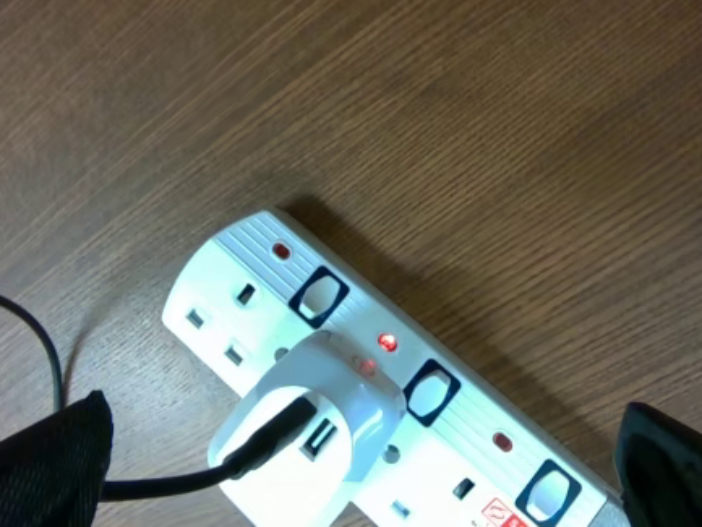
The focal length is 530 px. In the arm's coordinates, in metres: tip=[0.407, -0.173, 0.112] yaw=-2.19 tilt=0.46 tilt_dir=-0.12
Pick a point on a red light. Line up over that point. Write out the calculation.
Red light: pixel (389, 342)
Spot straight below the gripper: (435, 313)
Offset right in the picture ≈ -0.014 m
Offset up in the picture ≈ -0.009 m
Picture right, in the arm's axes = (cos(yaw), sin(yaw)) = (cos(-2.19), sin(-2.19)) = (-0.580, -0.814)
Picture up, in the arm's axes = (-sin(yaw), cos(yaw)) = (0.814, -0.580)
Move = offset right · picture right + offset up · picture up = -0.014 · (-0.580, -0.814) + (-0.009) · (0.814, -0.580) = (0.001, 0.017) m
Target = tip + move = (0.407, -0.173) + (0.001, 0.017) = (0.408, -0.156) m
Length of the move = √(0.001² + 0.017²) = 0.017 m
Lined up before the move (within 0.02 m)? 0.017 < 0.02, so yes
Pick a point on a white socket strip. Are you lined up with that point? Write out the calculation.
White socket strip: pixel (446, 479)
Spot straight below the gripper: (435, 313)
Offset right in the picture ≈ 0.008 m
Offset up in the picture ≈ -0.056 m
Picture right, in the arm's axes = (cos(yaw), sin(yaw)) = (cos(-2.19), sin(-2.19)) = (-0.580, -0.814)
Picture up, in the arm's axes = (-sin(yaw), cos(yaw)) = (0.814, -0.580)
Move = offset right · picture right + offset up · picture up = 0.008 · (-0.580, -0.814) + (-0.056) · (0.814, -0.580) = (-0.050, 0.026) m
Target = tip + move = (0.407, -0.173) + (-0.050, 0.026) = (0.357, -0.147) m
Length of the move = √((-0.050)² + 0.026²) = 0.056 m
Lined up (within 0.02 m)? 0.056 ≥ 0.02, so no
